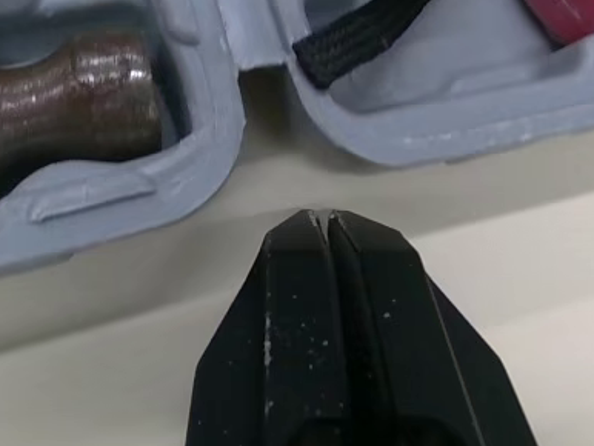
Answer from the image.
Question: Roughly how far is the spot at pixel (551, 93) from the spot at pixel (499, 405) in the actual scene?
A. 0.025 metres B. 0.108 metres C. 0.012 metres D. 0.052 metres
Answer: D

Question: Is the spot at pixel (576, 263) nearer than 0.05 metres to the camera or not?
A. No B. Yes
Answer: A

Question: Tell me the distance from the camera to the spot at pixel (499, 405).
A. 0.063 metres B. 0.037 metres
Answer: A

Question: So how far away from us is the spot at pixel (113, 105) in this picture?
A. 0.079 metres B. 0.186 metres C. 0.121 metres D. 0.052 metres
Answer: A

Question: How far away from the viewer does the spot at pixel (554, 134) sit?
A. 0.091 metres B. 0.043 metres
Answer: A

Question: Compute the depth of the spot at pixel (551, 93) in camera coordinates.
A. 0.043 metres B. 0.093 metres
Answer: B

